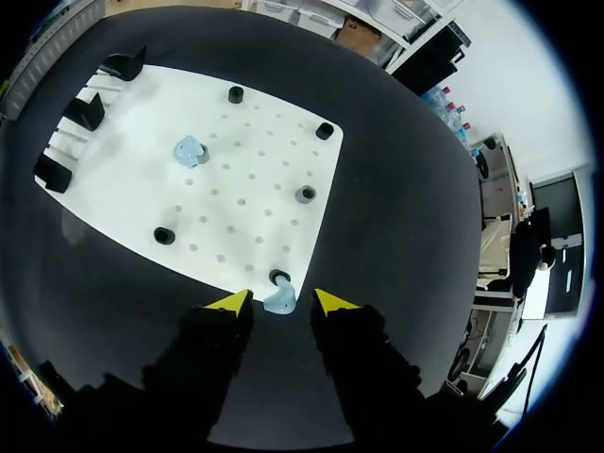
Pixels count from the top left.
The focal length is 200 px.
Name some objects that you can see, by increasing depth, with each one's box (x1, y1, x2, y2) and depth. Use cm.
1. light blue plastic part: [173, 136, 210, 169]; 9.5 cm
2. light blue plastic part: [263, 276, 296, 314]; 9.9 cm
3. white pegboard: [44, 65, 344, 300]; 13.5 cm
4. plastic water bottle: [421, 87, 450, 108]; 102.5 cm

